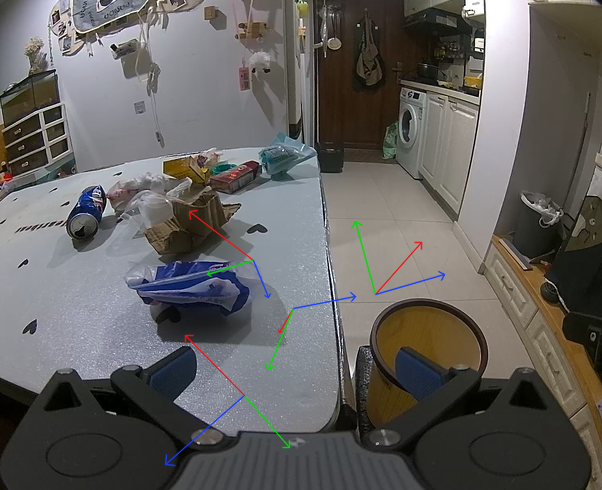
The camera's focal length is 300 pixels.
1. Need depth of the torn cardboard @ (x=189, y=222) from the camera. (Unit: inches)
Approx. 14.0 inches
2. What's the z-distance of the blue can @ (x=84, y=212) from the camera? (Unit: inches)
Approx. 15.1 inches
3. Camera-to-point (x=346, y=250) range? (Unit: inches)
Approx. 66.5 inches
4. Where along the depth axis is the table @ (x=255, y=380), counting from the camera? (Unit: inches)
Approx. 8.4 inches
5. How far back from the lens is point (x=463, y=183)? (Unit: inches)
Approx. 68.9 inches
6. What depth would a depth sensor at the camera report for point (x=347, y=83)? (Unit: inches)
Approx. 114.8 inches
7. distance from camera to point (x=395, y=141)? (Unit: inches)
Approx. 120.0 inches
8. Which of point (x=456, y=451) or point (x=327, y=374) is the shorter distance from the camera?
Point (x=456, y=451)
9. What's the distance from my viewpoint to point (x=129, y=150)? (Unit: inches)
Approx. 49.5 inches
